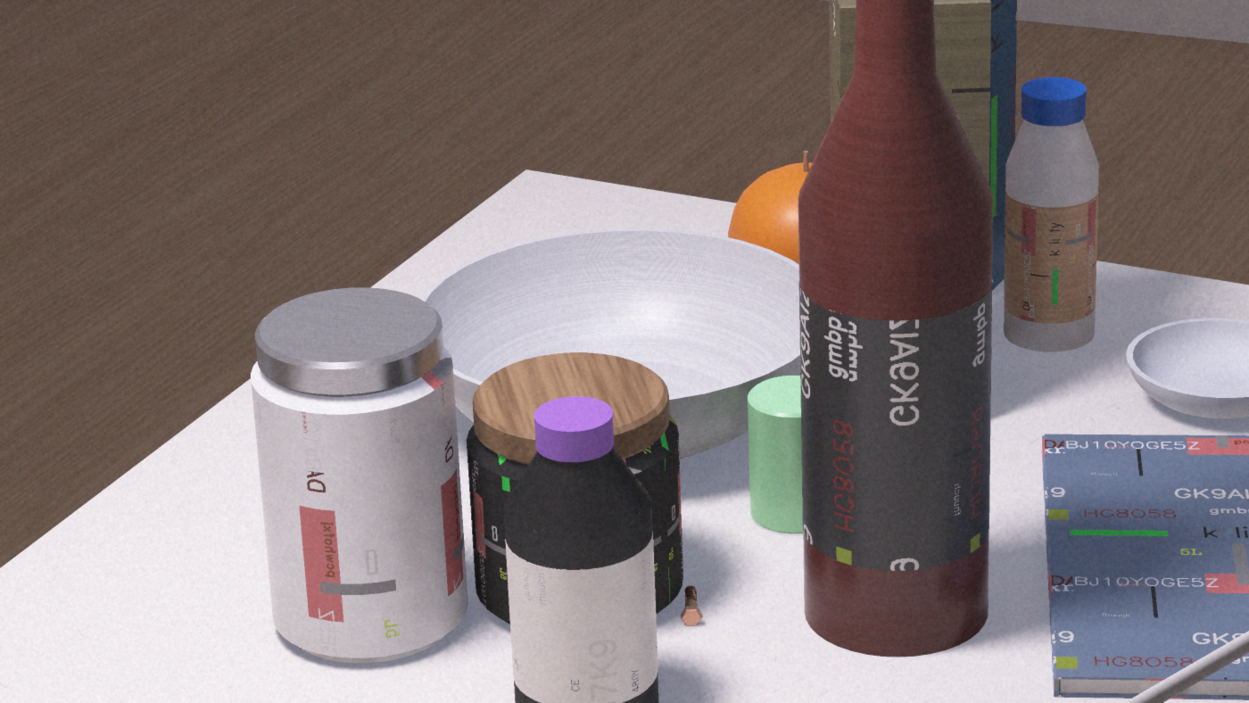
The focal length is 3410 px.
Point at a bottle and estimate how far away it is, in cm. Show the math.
Location: (1051, 221)
Edges: (1049, 351), (1053, 78)
Size in the image = √((1053 - 1049)² + (351 - 78)²) = 273 px
Real size ≈ 13.1 cm
Depth = focal length · real size / size in the image = 3410 · 13.1 / 273 = 163.6 cm
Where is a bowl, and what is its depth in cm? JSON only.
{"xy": [634, 313], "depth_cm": 163.3}
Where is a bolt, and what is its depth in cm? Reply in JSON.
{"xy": [690, 607], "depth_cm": 140.3}
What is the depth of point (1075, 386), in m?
1.593
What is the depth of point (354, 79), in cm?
441.3
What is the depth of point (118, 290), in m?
3.836
